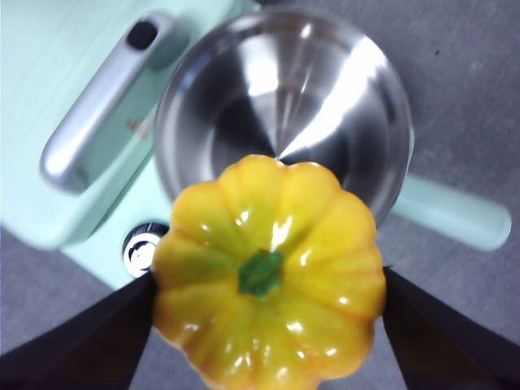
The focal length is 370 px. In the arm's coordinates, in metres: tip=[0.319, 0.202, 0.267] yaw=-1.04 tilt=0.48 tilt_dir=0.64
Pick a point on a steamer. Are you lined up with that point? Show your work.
Steamer: at (284, 106)
Where the gripper would land: (269, 281)
Gap right in the picture ≈ 0.004 m
Gap up in the picture ≈ 0.108 m
Picture right, in the arm's axes = (cos(yaw), sin(yaw)) = (cos(-1.04), sin(-1.04)) = (0.506, -0.862)
Picture up, in the arm's axes = (-sin(yaw), cos(yaw)) = (0.862, 0.506)
Move = gap right × picture right + gap up × picture up = 0.004 × (0.506, -0.862) + 0.108 × (0.862, 0.506) = (0.095, 0.051) m
Goal = tip + move = (0.319, 0.202) + (0.095, 0.051) = (0.414, 0.253) m
Distance to move = √(0.095² + 0.051²) = 0.108 m
Lined up (within 0.02 m)? 0.108 ≥ 0.02, so no
